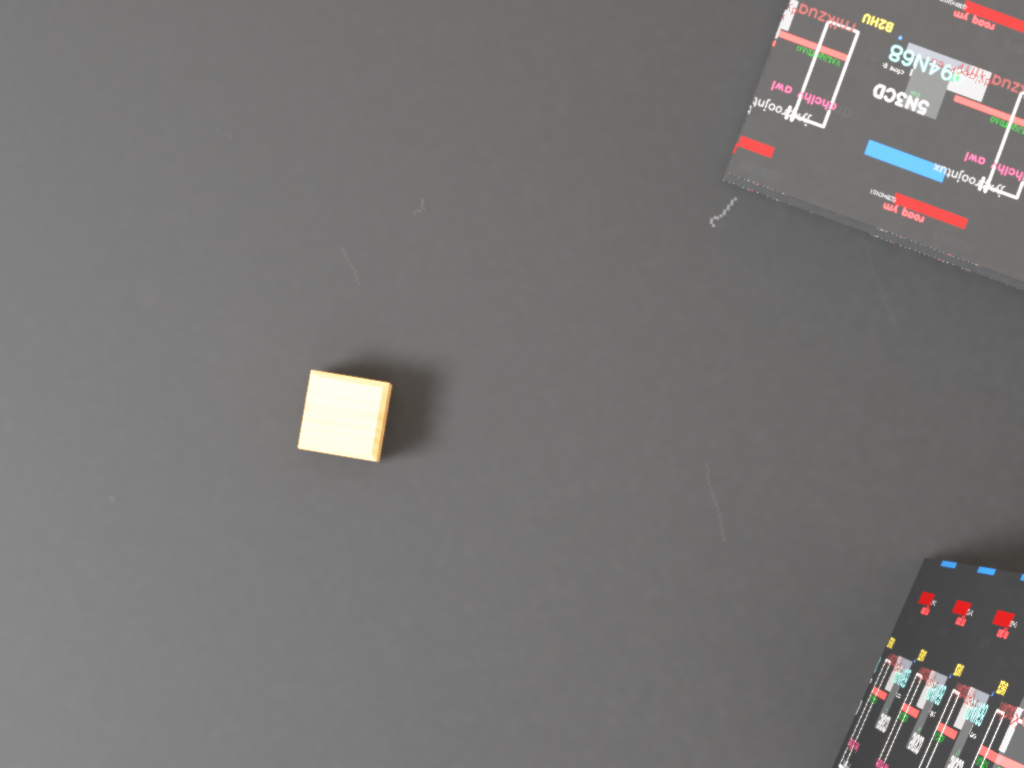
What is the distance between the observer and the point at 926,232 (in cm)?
78.4

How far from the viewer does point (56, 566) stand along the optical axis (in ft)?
2.624

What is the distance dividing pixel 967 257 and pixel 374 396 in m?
0.156

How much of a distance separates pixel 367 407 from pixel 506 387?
41mm

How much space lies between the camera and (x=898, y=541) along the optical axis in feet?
2.624

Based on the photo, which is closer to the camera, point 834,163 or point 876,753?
point 876,753

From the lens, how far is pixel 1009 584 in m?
0.656

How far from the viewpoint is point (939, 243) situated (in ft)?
2.573

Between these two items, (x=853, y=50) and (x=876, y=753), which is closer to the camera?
(x=876, y=753)

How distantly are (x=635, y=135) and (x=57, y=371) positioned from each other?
0.536 feet

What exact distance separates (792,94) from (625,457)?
0.104 meters

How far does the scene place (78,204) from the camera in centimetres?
80.3

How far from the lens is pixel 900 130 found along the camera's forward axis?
78.5 cm

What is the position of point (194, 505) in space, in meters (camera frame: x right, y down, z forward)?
(-0.083, 0.032, 0.800)

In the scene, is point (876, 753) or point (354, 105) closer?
point (876, 753)

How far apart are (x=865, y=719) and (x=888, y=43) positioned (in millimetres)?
173

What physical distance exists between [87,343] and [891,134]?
21.5cm

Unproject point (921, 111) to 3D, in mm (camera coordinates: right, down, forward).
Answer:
(105, -70, 785)

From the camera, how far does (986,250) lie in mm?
784

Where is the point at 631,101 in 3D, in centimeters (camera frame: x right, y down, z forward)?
(3.1, -7.4, 80.4)

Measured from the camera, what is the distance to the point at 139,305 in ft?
2.631
